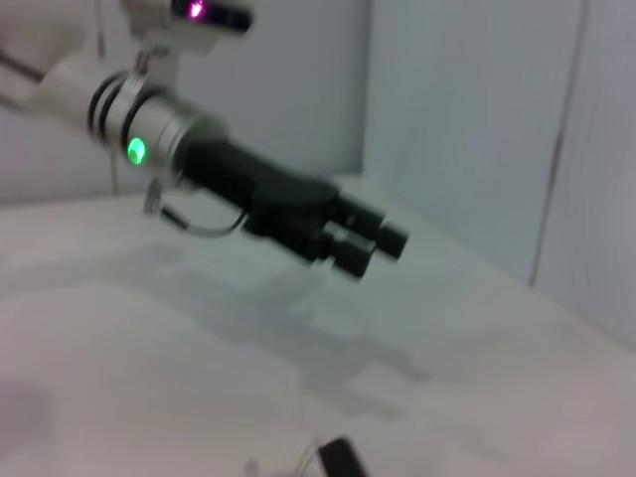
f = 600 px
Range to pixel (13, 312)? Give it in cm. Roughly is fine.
54 cm
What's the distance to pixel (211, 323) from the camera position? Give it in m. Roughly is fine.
0.54 m
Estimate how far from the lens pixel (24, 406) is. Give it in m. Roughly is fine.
0.43 m
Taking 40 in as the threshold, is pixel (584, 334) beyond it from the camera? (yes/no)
no
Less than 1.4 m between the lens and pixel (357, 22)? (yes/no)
yes
